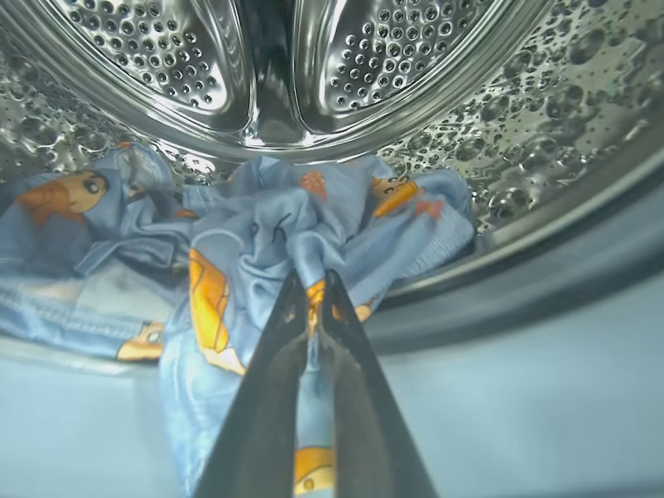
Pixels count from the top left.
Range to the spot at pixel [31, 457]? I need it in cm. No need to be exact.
12 cm
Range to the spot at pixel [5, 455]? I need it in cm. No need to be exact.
12 cm
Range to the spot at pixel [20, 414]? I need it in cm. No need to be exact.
13 cm
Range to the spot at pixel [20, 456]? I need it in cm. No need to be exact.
12 cm
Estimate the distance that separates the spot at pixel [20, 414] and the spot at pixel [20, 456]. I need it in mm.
16 mm
